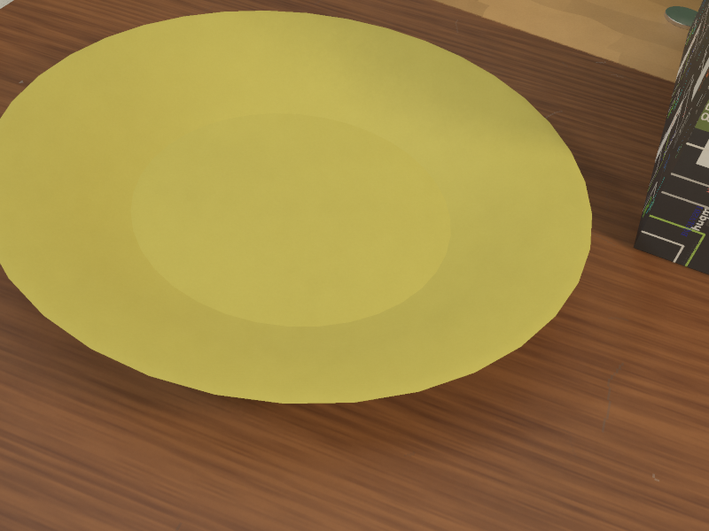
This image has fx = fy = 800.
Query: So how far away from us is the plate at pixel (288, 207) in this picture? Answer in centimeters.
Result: 24.2
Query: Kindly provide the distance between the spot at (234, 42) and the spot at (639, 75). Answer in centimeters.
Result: 16.9
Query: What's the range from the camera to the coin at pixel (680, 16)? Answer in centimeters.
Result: 37.0
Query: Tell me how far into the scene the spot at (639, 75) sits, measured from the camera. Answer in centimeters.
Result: 33.2
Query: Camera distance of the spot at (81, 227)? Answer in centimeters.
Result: 21.6
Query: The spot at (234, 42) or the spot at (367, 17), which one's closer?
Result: spot at (234, 42)
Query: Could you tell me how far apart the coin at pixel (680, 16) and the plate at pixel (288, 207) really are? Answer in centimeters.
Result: 23.6
